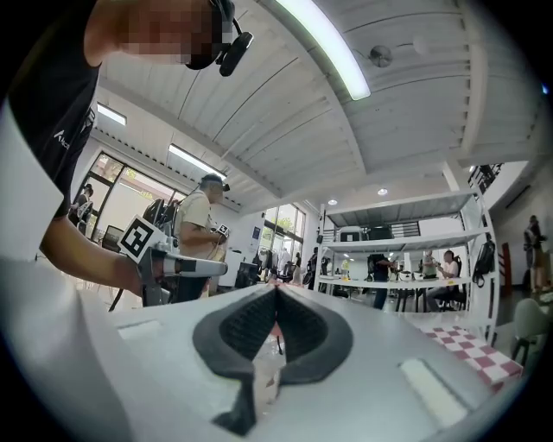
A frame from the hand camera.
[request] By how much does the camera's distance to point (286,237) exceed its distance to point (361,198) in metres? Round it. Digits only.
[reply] 1.3
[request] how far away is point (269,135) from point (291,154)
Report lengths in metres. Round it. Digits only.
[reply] 0.5
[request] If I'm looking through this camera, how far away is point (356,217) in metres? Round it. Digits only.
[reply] 1.7
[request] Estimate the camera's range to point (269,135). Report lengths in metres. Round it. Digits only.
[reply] 2.0
